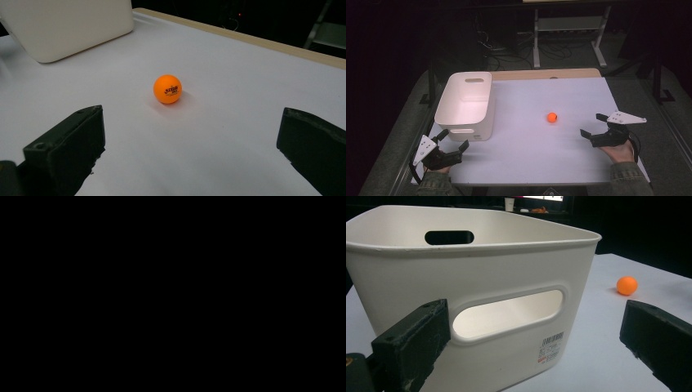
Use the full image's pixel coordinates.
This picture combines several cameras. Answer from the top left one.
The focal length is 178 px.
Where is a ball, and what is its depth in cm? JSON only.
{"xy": [167, 88], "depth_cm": 22.9}
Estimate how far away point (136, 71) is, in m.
0.321
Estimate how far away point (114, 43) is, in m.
0.418
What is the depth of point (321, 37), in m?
1.278
